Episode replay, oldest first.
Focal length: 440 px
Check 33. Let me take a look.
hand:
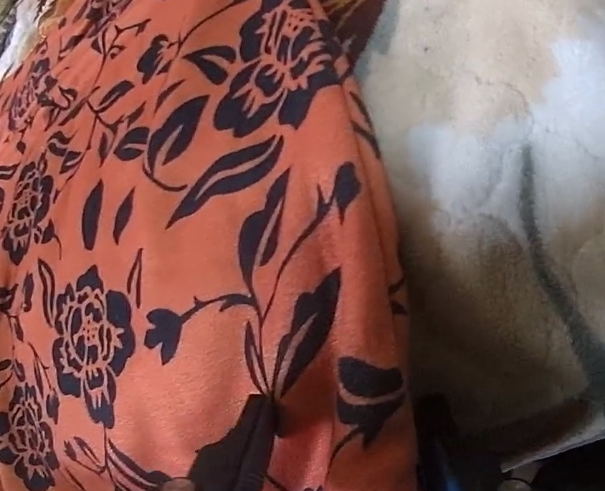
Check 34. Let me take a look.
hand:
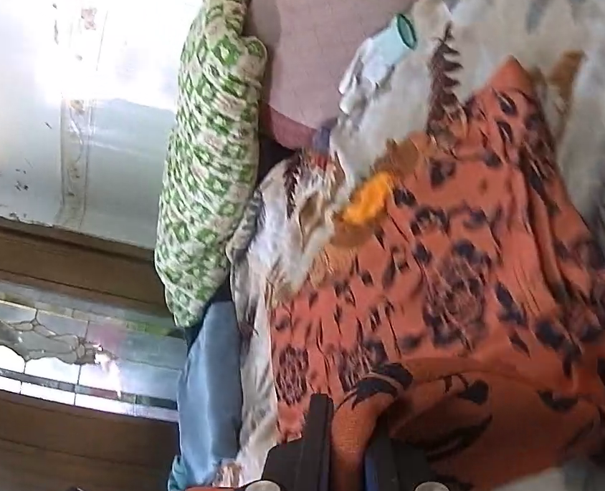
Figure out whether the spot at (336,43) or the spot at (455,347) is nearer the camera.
The spot at (455,347) is nearer.
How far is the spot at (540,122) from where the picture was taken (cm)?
I'd say 27.3 cm.
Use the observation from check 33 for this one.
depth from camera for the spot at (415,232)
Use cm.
It's 10.1 cm away.
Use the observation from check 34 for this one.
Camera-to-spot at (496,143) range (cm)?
30.9 cm from the camera.
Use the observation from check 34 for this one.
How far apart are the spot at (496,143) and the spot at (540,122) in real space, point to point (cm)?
The distance is about 4.3 cm.
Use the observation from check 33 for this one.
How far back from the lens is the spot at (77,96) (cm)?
About 24.3 cm from the camera.
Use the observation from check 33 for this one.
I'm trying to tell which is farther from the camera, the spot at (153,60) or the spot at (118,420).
The spot at (153,60) is further.
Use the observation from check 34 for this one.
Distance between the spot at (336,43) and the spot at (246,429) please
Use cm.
roughly 62.7 cm
